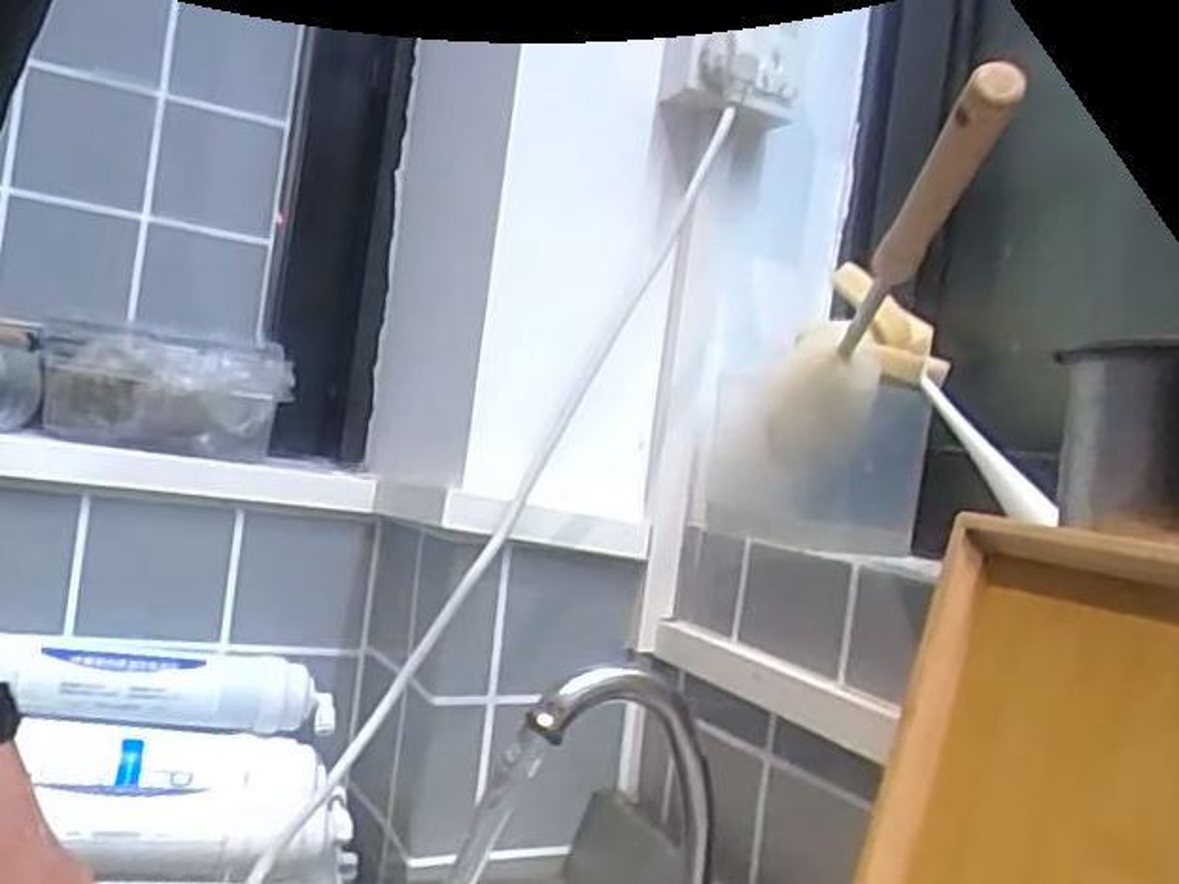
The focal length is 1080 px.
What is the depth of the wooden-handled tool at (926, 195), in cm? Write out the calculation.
Opposite edges: (1012, 62), (837, 350)
Physical span across the line of sight ≈ 15.5 cm
Span in pixels = √((1012 − 837)² + (350 − 62)²) = 337 px
Depth = focal length × physical span / span in pixels = 1080 × 15.5 / 337 = 49.7 cm
